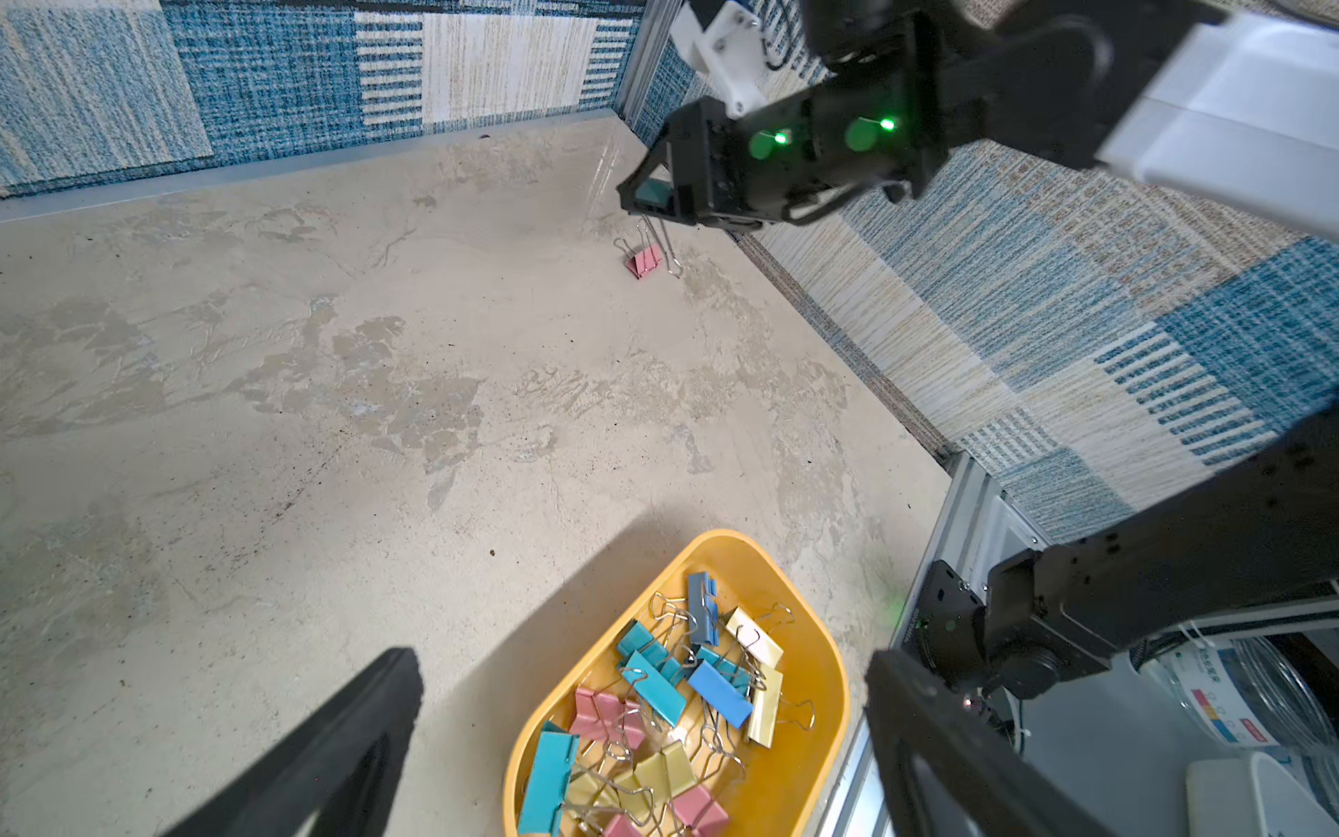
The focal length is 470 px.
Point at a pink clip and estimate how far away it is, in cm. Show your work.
Position in the image: (607, 719)
Edges: (576, 710), (643, 727)
Span in pixels = sqrt((643 - 576)**2 + (727 - 710)**2) = 69 px
Actual span ~ 4.9 cm
Distance from the camera = focal length * actual span / span in pixels = 470 * 4.9 / 69 = 33.4 cm
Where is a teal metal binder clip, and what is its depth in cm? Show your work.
Position in the image: (639, 672)
Edges: (627, 661), (681, 716)
Span in pixels = sqrt((681 - 627)**2 + (716 - 661)**2) = 77 px
Actual span ~ 5.4 cm
Distance from the camera = focal length * actual span / span in pixels = 470 * 5.4 / 77 = 33.0 cm
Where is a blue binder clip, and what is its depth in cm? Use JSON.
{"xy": [704, 614], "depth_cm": 38.3}
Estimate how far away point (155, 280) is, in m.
0.35
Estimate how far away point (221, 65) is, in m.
0.38
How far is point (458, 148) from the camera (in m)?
0.55
